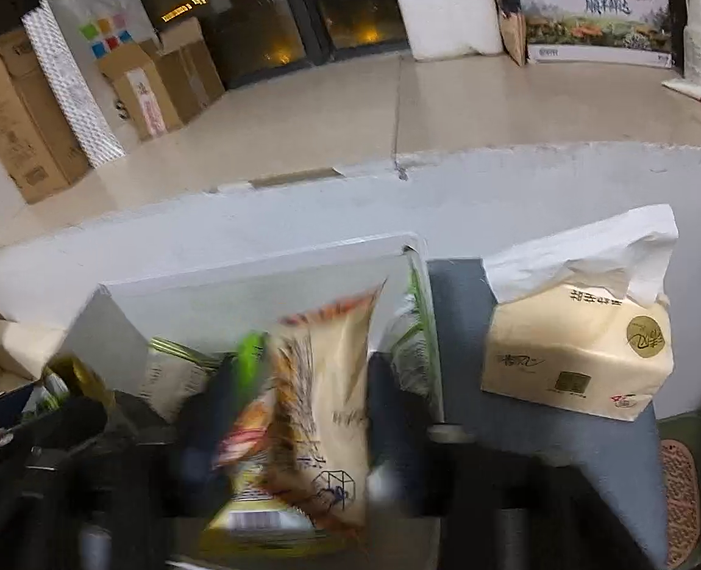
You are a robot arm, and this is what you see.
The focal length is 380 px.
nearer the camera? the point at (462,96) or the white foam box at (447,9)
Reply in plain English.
The point at (462,96) and the white foam box at (447,9) differ in depth, and the closer of them is the point at (462,96).
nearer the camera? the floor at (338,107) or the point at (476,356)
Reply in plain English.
The floor at (338,107) and the point at (476,356) differ in depth, and the closer of them is the point at (476,356).
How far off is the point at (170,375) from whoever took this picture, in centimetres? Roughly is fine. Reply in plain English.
The range from the camera to the point at (170,375) is 30 centimetres.
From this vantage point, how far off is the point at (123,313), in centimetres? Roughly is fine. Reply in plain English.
The estimated depth of the point at (123,313) from the camera is 32 centimetres.
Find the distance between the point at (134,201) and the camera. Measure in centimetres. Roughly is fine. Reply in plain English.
The distance between the lens and the point at (134,201) is 41 centimetres.
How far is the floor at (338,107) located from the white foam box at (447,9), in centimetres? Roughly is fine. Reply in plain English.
A straight line from the floor at (338,107) to the white foam box at (447,9) would be 28 centimetres long.
